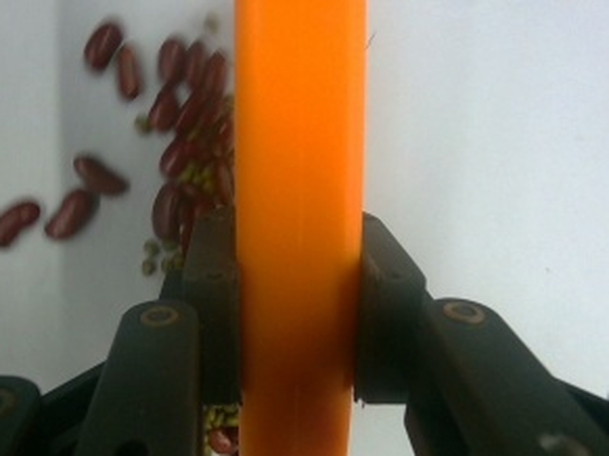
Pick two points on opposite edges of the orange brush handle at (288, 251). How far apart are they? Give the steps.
Actual span ≈ 1.8 cm
Endpoints: (237, 251), (361, 251)
Span in pixels = 361 − 237 = 124 px
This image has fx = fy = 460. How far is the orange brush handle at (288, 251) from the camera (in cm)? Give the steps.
Distance from the camera = focal length × actual span ÷ span in pixels = 460 × 1.8 ÷ 124 = 6.7 cm
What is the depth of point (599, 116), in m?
0.241
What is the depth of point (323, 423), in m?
0.070
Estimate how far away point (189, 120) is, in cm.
13.9
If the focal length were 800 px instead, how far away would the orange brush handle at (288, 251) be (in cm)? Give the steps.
Distance from the camera = focal length × actual span ÷ span in pixels = 800 × 1.8 ÷ 124 = 11.6 cm
